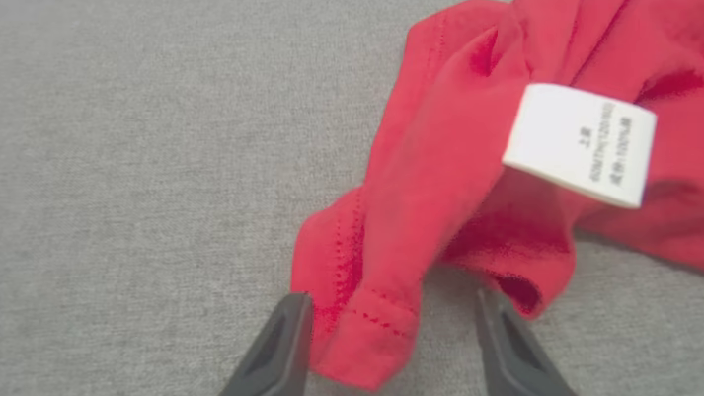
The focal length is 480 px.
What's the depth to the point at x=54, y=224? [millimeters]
168
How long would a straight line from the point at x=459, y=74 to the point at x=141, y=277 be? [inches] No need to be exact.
4
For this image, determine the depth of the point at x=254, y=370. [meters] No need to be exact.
0.08
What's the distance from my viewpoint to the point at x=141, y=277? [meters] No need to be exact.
0.15
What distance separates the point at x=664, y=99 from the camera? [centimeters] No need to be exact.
16
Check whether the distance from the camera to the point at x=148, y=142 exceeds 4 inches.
yes
